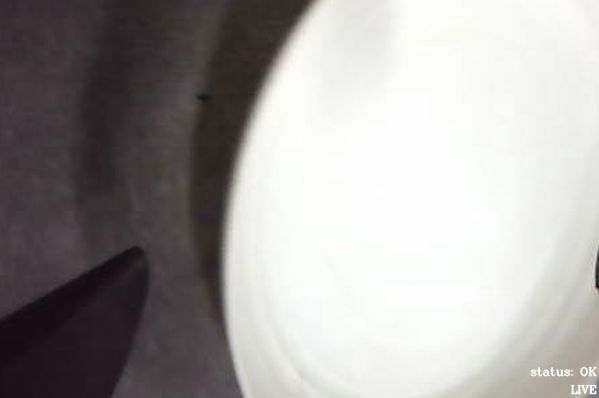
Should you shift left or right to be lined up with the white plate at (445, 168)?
right
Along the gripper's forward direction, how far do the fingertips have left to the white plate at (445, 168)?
roughly 9.4 cm
